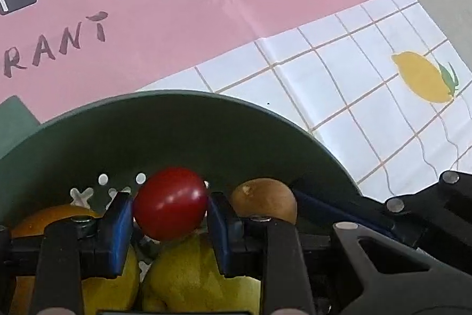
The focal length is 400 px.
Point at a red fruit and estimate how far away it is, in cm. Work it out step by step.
Location: (170, 205)
Endpoints: (156, 173), (186, 234)
Span in the image = sqrt((186 - 156)**2 + (234 - 173)**2) = 68 px
Actual span ~ 2.5 cm
Depth = focal length * actual span / span in the image = 400 * 2.5 / 68 = 14.7 cm
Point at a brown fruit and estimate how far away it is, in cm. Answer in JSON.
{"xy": [262, 195], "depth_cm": 14.9}
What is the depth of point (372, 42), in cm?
30.6
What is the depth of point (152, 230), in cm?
14.0
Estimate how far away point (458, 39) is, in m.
0.359
